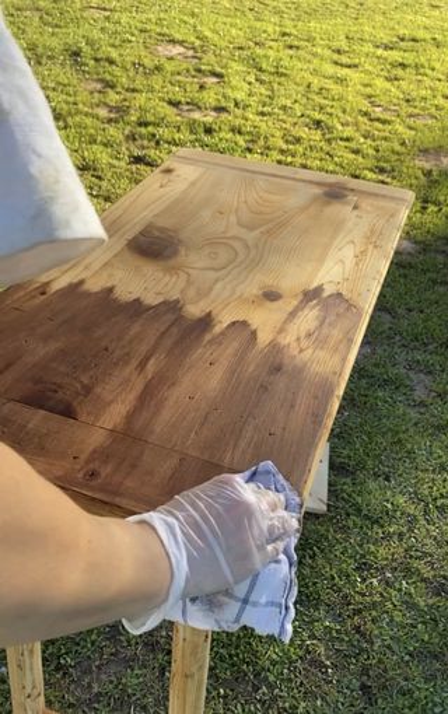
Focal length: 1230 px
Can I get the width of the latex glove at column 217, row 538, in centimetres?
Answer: 9.6cm.
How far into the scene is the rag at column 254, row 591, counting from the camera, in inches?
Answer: 44.1in.
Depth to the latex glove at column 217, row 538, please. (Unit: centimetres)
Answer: 111.1cm.
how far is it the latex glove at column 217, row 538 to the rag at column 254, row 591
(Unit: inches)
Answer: 2.4in.
